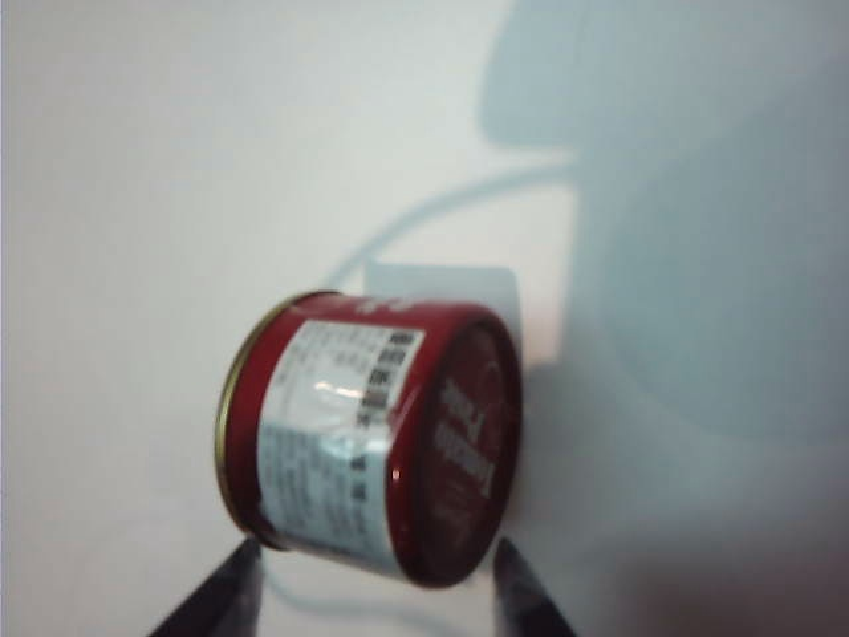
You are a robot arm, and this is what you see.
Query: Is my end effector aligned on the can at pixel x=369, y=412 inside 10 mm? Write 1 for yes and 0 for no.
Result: 0
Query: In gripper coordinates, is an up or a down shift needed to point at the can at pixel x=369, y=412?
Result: up
